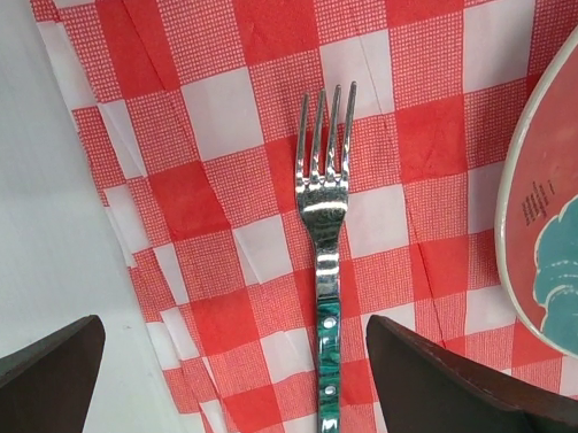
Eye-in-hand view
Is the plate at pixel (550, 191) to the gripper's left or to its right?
Right.

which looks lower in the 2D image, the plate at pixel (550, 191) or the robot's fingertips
The robot's fingertips.

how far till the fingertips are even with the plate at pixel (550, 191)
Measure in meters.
Roughly 0.071 m.

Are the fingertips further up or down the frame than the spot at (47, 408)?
Up.

